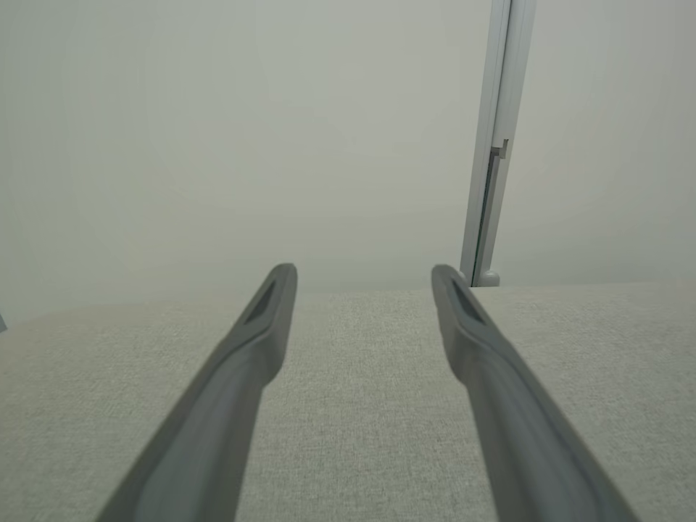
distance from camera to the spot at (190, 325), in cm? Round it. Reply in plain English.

Relative to the camera, the spot at (190, 325) sits at a depth of 37 cm.

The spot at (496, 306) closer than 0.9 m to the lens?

Yes.

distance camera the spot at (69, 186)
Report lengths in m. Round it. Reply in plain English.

The depth of the spot at (69, 186) is 0.65 m.

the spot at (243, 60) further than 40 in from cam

No.

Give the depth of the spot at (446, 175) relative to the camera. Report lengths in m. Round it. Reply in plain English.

The spot at (446, 175) appears at a camera distance of 0.64 m.

